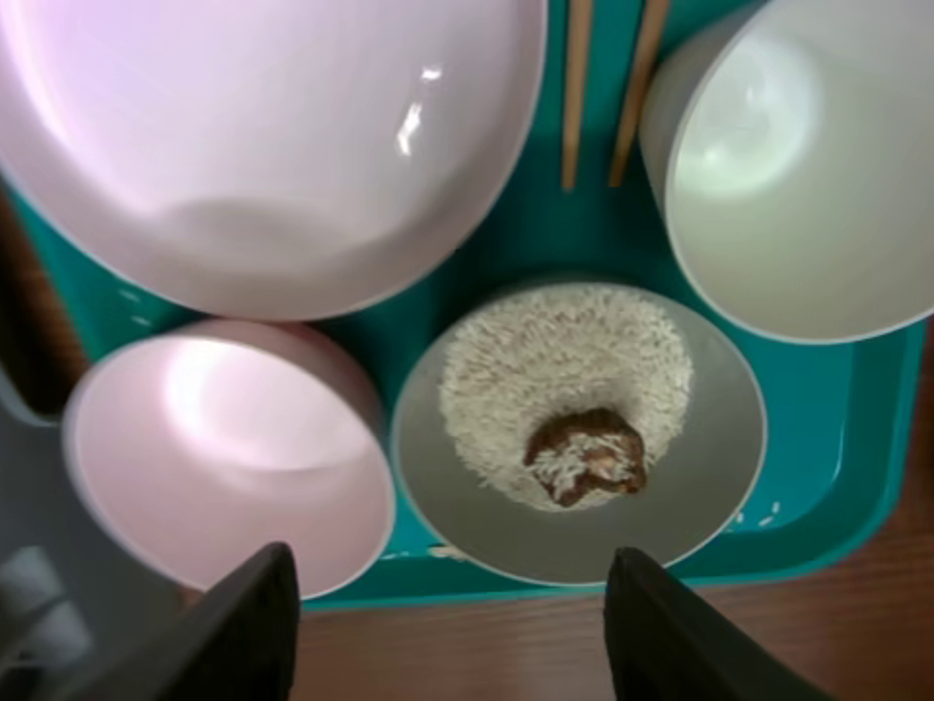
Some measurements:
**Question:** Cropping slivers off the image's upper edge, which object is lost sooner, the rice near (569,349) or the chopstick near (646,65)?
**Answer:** The chopstick.

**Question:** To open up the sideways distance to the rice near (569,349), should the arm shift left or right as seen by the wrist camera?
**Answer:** Left.

